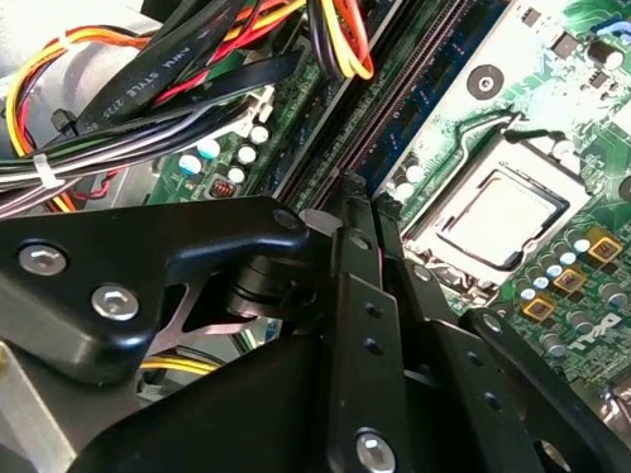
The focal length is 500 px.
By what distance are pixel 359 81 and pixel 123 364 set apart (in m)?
0.122

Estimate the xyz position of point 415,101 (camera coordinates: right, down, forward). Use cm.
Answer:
(3.2, -4.3, 16.1)

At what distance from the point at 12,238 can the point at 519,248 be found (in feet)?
0.572

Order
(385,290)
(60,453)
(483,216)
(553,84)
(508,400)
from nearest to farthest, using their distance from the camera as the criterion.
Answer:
(60,453) < (508,400) < (385,290) < (553,84) < (483,216)

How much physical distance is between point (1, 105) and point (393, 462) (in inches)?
7.90

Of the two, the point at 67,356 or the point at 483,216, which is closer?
the point at 67,356

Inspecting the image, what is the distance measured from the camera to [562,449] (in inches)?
3.72

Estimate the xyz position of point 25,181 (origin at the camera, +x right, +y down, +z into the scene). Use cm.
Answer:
(-6.5, -1.2, 11.2)

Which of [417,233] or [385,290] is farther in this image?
[417,233]

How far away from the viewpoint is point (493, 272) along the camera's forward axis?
202mm

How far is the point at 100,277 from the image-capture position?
0.245 feet

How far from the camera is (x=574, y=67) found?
0.160 metres

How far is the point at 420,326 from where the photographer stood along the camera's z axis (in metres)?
0.105

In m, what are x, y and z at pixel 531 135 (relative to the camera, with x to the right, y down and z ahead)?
(0.075, -0.035, 0.172)

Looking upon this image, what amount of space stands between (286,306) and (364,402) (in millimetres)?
43

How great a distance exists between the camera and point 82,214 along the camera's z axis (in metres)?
0.084

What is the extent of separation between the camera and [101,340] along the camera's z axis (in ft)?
0.217

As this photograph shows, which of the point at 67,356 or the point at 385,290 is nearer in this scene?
the point at 67,356

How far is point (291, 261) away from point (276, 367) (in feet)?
0.120

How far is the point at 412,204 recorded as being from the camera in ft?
0.626

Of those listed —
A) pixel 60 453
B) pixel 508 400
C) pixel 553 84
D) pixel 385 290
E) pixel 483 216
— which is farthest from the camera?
pixel 483 216

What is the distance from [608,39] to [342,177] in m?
0.094

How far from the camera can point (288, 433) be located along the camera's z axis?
0.227ft
